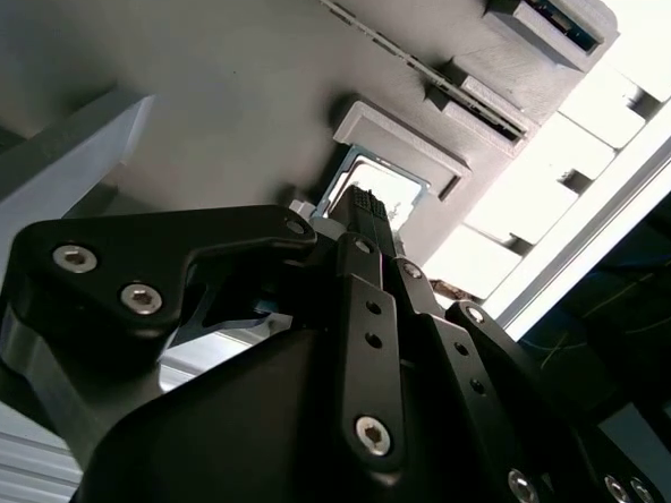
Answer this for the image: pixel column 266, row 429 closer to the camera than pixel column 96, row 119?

yes

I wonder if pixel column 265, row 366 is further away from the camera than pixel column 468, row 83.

no

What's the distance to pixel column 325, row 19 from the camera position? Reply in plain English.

Roughly 162 mm.

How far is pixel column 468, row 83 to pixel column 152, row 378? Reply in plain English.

Roughly 136 mm in a straight line.

